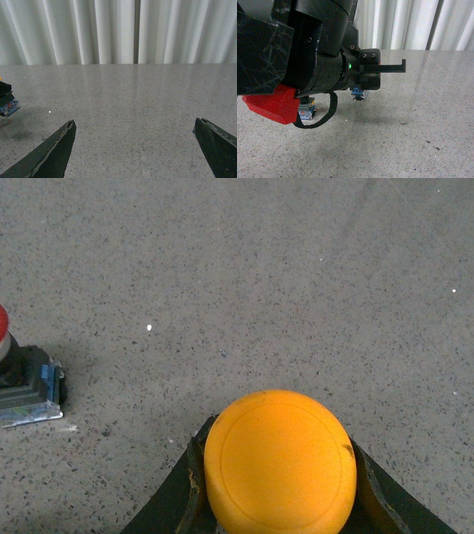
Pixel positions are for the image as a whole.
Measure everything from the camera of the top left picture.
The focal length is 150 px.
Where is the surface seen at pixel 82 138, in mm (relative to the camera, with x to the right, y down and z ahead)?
(-72, 94, 289)

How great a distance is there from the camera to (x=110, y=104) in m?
0.391

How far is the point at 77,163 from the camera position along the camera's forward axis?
9.58 inches

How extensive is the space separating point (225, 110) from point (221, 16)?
1.424 ft

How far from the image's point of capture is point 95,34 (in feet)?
2.090

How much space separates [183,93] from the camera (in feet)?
1.417

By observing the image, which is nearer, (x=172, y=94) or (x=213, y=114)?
(x=213, y=114)

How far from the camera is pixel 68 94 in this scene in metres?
0.435

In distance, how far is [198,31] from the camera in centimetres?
59.5

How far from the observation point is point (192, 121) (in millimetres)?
326

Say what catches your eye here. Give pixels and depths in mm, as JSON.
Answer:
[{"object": "curtain", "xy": [111, 29], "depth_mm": 628}]

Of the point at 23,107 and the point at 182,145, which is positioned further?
the point at 23,107

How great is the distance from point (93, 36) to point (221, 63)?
0.575 m

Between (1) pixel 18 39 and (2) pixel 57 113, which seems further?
(1) pixel 18 39

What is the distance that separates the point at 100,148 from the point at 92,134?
0.039 metres

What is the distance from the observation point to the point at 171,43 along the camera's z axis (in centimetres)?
62.5

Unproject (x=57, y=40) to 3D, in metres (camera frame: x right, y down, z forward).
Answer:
(-0.259, -0.212, 0.619)

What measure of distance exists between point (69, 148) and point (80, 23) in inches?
23.50
